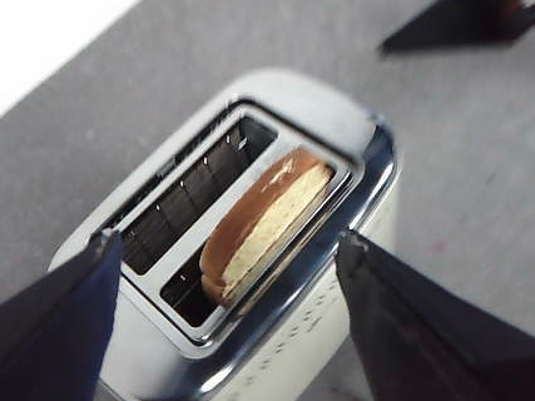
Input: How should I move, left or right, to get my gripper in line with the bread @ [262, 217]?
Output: Right
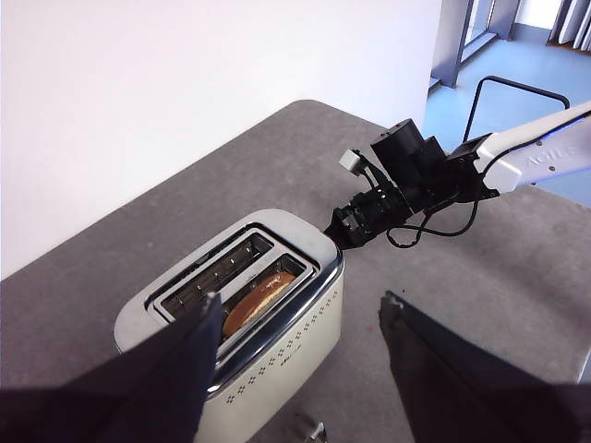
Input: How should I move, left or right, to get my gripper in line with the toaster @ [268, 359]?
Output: Left
